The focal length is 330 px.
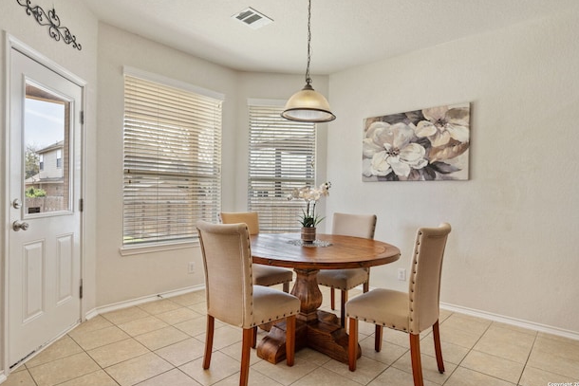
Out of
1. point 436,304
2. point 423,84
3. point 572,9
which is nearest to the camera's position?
point 436,304

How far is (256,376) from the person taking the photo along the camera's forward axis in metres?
2.06

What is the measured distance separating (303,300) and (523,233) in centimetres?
206

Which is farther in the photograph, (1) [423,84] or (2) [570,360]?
(1) [423,84]

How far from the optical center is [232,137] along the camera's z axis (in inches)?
164

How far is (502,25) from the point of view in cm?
297

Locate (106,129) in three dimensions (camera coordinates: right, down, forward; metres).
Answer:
(-1.71, -0.59, 3.06)

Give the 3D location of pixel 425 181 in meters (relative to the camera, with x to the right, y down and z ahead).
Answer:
(1.42, -0.12, 3.47)

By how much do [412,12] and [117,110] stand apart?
279cm

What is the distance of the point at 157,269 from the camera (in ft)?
11.4

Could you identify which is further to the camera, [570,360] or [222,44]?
[222,44]

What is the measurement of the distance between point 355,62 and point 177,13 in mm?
2034

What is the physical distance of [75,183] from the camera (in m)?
2.73

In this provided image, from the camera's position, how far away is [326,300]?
3.52m

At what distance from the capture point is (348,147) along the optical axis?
4.10m

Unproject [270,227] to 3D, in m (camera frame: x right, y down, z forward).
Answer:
(-0.24, 0.44, 4.28)

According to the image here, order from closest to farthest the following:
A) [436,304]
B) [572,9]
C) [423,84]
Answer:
[436,304], [572,9], [423,84]

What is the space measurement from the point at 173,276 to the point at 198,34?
2531 mm

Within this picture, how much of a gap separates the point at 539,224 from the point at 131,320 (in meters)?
3.63

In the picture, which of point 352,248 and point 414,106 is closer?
point 352,248

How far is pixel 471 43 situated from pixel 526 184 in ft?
4.70

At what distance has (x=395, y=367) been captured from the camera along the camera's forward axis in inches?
87.0

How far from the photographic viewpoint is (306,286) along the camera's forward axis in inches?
98.2
